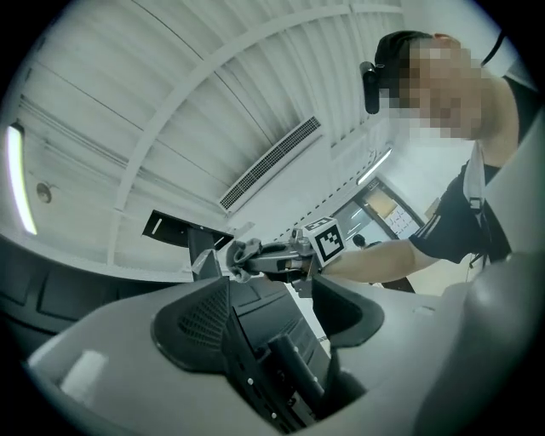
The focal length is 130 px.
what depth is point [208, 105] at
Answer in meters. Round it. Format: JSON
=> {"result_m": 0.82}
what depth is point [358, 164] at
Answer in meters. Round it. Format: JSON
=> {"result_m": 2.71}
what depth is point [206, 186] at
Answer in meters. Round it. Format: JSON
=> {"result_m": 1.41}
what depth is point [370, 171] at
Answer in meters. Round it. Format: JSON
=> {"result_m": 2.22}
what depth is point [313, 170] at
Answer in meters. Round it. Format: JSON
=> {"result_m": 1.62}
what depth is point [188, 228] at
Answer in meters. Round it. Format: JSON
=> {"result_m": 0.29}
